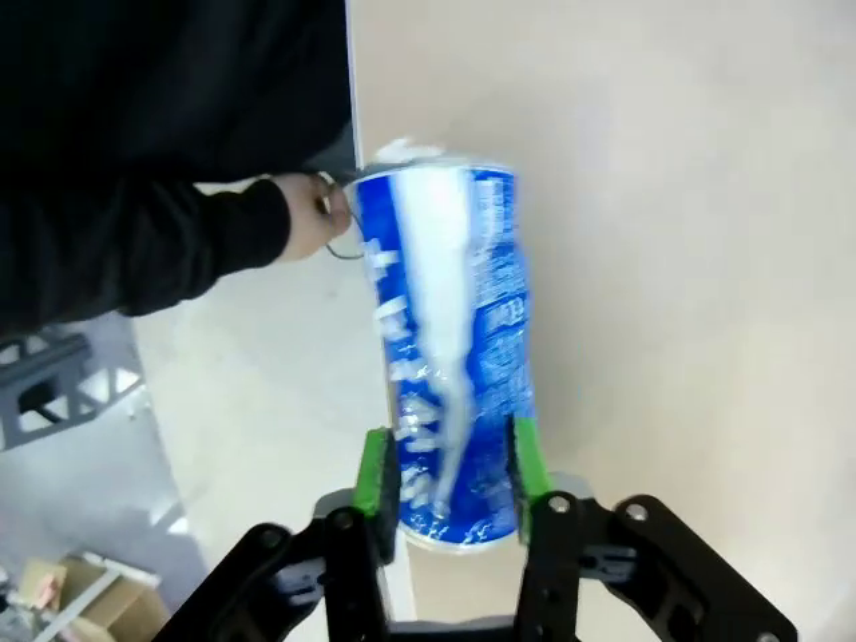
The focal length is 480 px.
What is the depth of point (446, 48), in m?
0.157
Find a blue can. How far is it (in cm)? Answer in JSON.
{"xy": [444, 260], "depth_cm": 13.1}
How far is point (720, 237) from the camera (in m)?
0.155
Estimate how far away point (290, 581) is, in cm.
9.1
